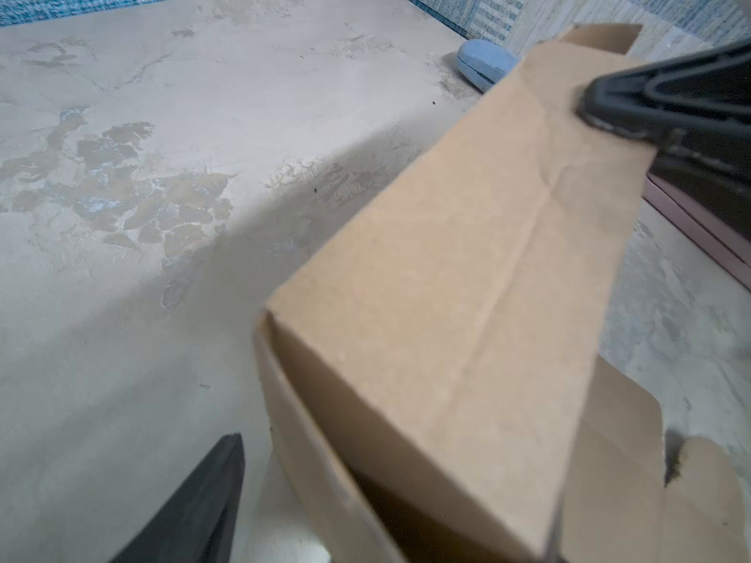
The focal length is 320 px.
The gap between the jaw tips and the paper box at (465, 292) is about 6.6 cm.
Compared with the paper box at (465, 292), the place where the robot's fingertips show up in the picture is lower.
